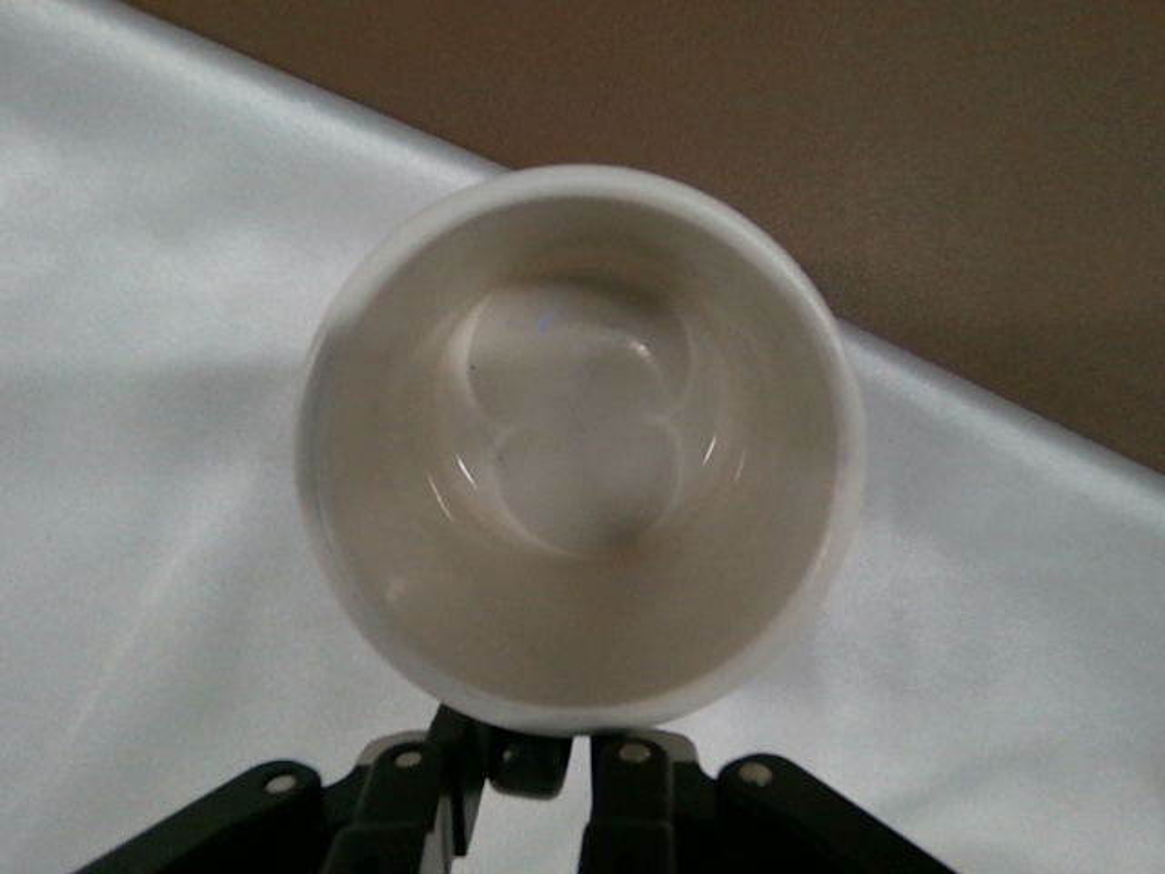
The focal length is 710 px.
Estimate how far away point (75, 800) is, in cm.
21.4
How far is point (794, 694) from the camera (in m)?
0.207
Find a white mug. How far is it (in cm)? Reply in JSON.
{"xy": [579, 459], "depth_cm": 18.4}
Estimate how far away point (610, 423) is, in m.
0.182
